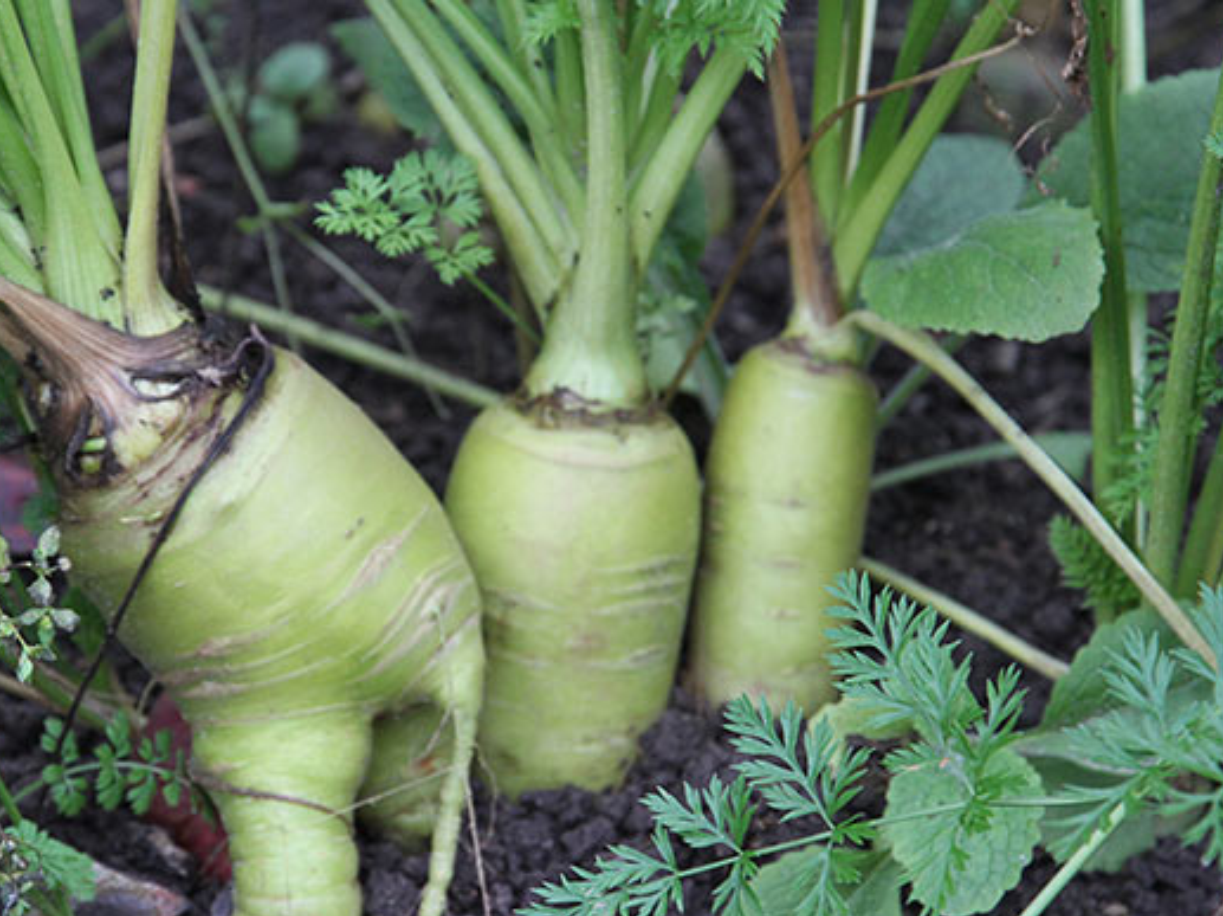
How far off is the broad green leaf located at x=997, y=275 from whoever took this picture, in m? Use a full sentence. The broad green leaf located at x=997, y=275 has a depth from the camera of 0.609 m.
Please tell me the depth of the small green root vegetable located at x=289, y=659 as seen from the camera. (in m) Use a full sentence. The estimated depth of the small green root vegetable located at x=289, y=659 from the camera is 0.608 m.
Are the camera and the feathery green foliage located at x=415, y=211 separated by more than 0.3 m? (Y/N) Y
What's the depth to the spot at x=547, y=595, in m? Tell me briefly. The scene depth at the spot at x=547, y=595 is 0.641 m.
